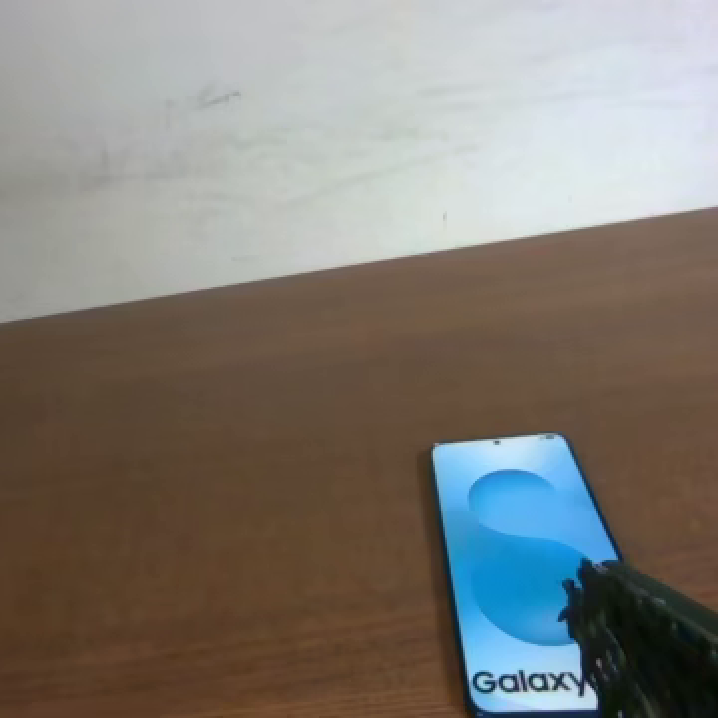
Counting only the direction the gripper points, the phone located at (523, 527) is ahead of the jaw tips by 17.3 cm.
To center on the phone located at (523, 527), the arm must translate right.
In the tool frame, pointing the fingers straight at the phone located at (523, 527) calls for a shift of 11.3 cm to the right and 13.7 cm down.
